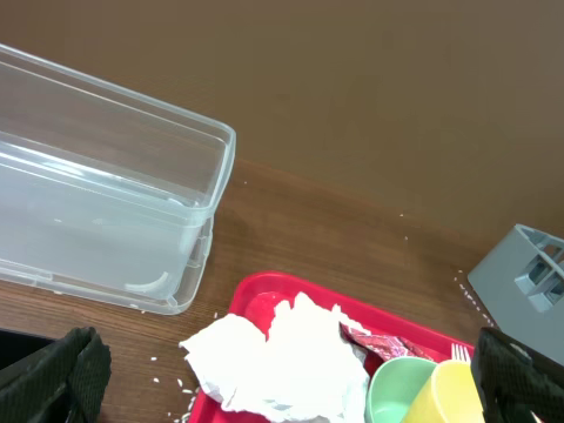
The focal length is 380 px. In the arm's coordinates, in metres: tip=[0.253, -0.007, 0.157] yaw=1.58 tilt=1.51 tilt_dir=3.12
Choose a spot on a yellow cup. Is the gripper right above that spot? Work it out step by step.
Yellow cup: pixel (449, 394)
Spot straight below the gripper: below the picture
Gap right in the picture ~ 0.161 m
Gap up in the picture ~ 0.097 m
Picture right, in the arm's axes = (cos(yaw), sin(yaw)) = (cos(1.58), sin(1.58)) = (-0.009, 1.000)
Picture up, in the arm's axes = (-sin(yaw), cos(yaw)) = (-1.000, -0.009)
Move = gap right * picture right + gap up * picture up = 0.161 * (-0.009, 1.000) + 0.097 * (-1.000, -0.009) = (-0.098, 0.160) m
New position = tip + move = (0.253, -0.007) + (-0.098, 0.160) = (0.155, 0.153) m
Distance to move = sqrt((-0.098)**2 + 0.160**2) = 0.188 m
Lined up (within 0.02 m)? 0.188 >= 0.02, so no
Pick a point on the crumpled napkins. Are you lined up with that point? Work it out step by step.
Crumpled napkins: pixel (279, 358)
Spot straight below the gripper: below the picture
Gap right in the picture ~ 0.055 m
Gap up in the picture ~ 0.135 m
Picture right, in the arm's axes = (cos(yaw), sin(yaw)) = (cos(1.58), sin(1.58)) = (-0.009, 1.000)
Picture up, in the arm's axes = (-sin(yaw), cos(yaw)) = (-1.000, -0.009)
Move = gap right * picture right + gap up * picture up = 0.055 * (-0.009, 1.000) + 0.135 * (-1.000, -0.009) = (-0.135, 0.054) m
New position = tip + move = (0.253, -0.007) + (-0.135, 0.054) = (0.118, 0.047) m
Distance to move = sqrt((-0.135)**2 + 0.054**2) = 0.145 m
Lined up (within 0.02 m)? 0.145 >= 0.02, so no
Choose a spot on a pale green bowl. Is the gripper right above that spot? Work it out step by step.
Pale green bowl: pixel (398, 382)
Spot straight below the gripper: below the picture
Gap right in the picture ~ 0.149 m
Gap up in the picture ~ 0.127 m
Picture right, in the arm's axes = (cos(yaw), sin(yaw)) = (cos(1.58), sin(1.58)) = (-0.009, 1.000)
Picture up, in the arm's axes = (-sin(yaw), cos(yaw)) = (-1.000, -0.009)
Move = gap right * picture right + gap up * picture up = 0.149 * (-0.009, 1.000) + 0.127 * (-1.000, -0.009) = (-0.128, 0.148) m
New position = tip + move = (0.253, -0.007) + (-0.128, 0.148) = (0.125, 0.141) m
Distance to move = sqrt((-0.128)**2 + 0.148**2) = 0.196 m
Lined up (within 0.02 m)? 0.196 >= 0.02, so no
